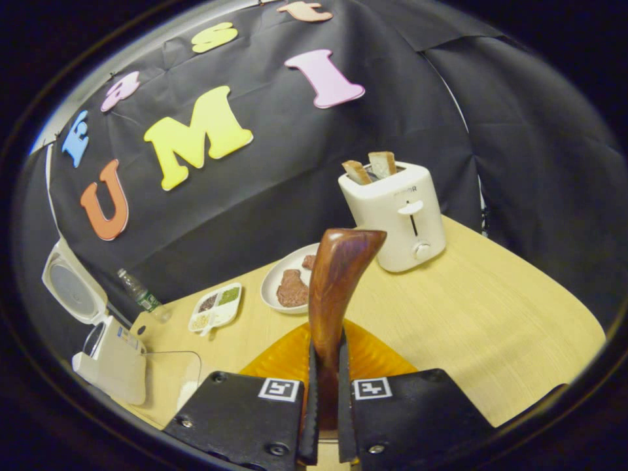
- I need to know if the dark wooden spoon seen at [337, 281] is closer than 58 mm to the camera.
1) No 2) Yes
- 1
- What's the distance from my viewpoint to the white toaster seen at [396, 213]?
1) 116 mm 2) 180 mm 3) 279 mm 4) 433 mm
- 3
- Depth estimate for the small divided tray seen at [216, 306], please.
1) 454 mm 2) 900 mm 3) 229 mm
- 1
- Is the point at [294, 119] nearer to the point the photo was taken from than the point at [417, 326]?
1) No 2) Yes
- 1
